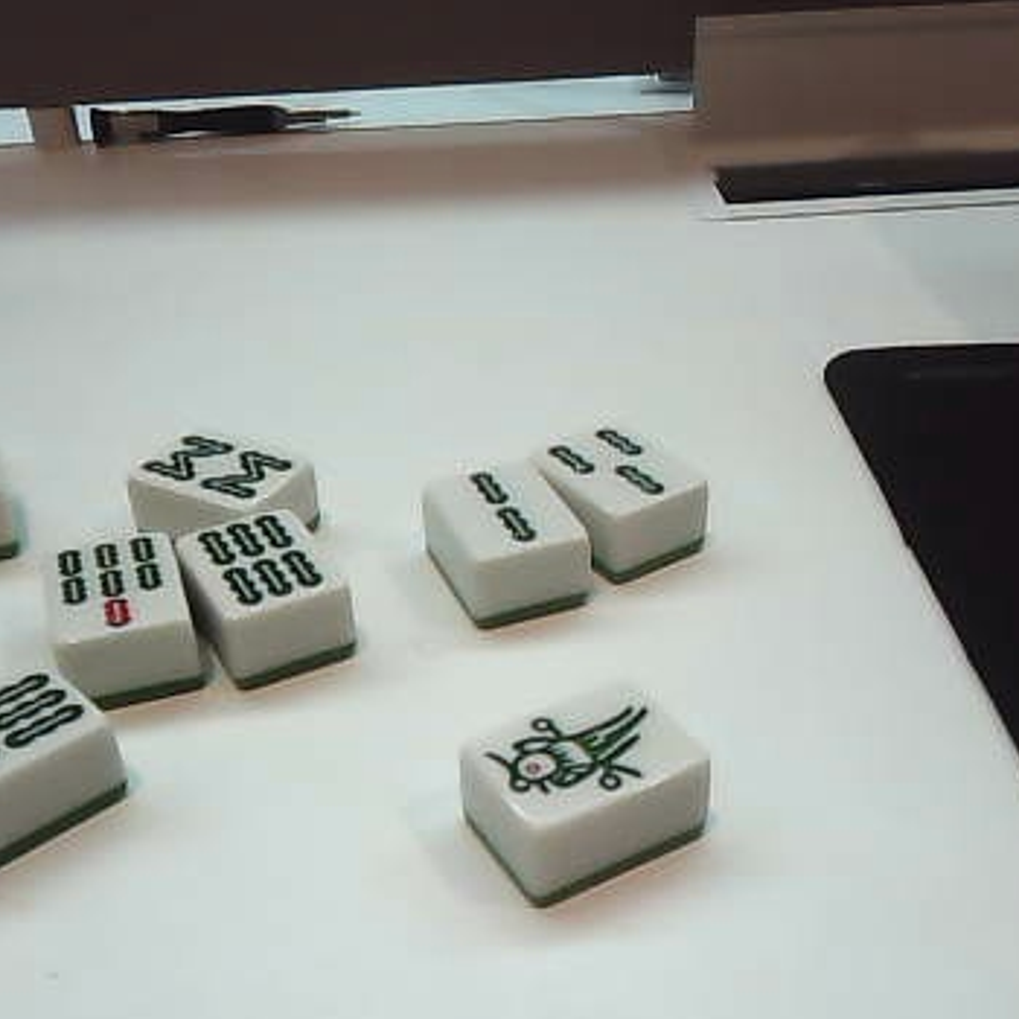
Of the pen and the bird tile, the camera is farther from the pen.
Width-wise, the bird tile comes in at 48 mm.
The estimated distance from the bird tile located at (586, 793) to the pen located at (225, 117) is 552 mm.
